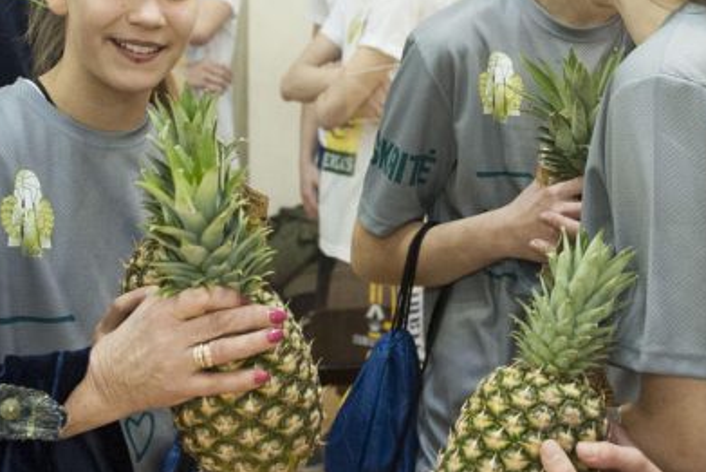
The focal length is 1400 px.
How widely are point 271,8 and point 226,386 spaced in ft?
8.82

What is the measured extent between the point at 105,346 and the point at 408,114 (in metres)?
1.02

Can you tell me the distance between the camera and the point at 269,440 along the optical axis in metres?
1.90

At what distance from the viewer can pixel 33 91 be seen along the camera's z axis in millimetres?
2191

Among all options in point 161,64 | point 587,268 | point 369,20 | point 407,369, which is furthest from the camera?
point 369,20

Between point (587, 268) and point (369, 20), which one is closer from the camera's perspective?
point (587, 268)

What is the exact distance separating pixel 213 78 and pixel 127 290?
237 centimetres

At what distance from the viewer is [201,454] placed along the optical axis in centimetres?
192

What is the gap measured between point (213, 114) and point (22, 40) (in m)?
1.13

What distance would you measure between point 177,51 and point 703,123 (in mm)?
840

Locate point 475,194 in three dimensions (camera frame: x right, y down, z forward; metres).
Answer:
(0.23, -0.08, 2.65)

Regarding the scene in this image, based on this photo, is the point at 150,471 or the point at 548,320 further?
the point at 150,471

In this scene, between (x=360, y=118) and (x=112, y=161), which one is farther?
(x=360, y=118)

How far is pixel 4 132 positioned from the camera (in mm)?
2113

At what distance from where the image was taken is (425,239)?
2.63m

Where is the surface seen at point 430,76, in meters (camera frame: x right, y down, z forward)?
(0.14, -0.30, 2.62)

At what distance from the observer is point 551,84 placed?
7.53ft

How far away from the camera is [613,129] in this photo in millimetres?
1883

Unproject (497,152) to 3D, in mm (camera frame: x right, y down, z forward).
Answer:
(269, -156, 2627)

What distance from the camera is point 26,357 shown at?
71.8 inches

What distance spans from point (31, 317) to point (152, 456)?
0.94 ft

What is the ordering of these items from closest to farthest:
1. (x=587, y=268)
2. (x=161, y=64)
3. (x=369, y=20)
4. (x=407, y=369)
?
(x=587, y=268) → (x=161, y=64) → (x=407, y=369) → (x=369, y=20)

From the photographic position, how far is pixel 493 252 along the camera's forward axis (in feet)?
8.19
